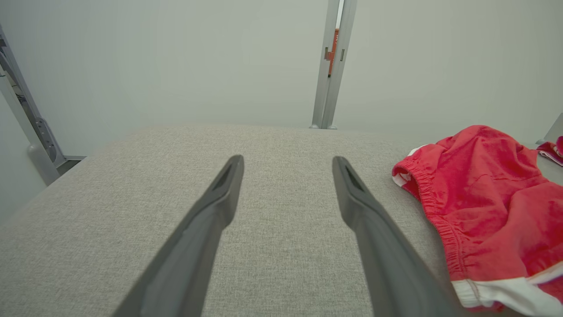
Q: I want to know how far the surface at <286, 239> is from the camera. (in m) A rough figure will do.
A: About 0.22 meters
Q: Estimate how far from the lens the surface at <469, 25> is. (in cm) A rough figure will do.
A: About 63 centimeters
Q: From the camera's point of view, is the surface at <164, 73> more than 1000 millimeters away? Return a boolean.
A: False
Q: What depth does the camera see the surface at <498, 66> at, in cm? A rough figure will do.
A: About 69 centimeters
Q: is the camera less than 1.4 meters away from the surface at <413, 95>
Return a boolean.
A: True
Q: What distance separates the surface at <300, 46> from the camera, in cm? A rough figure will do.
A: About 66 centimeters
